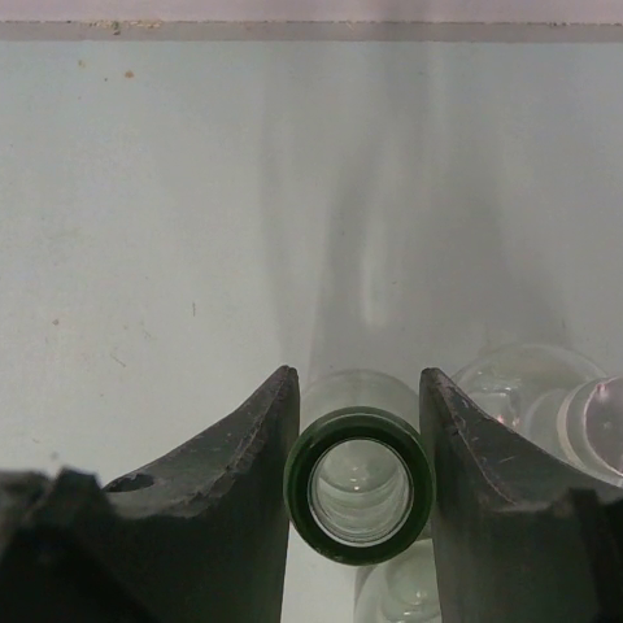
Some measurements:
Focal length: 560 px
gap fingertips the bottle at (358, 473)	0.03 metres.
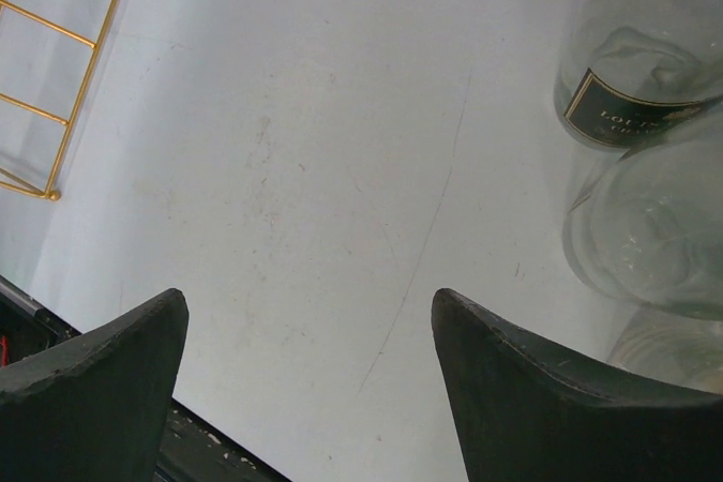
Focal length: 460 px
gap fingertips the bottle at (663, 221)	0.14 metres.
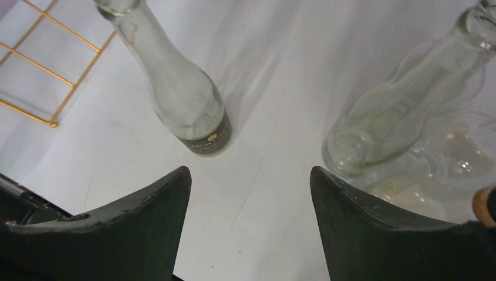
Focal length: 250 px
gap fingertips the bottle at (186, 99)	0.15 metres.
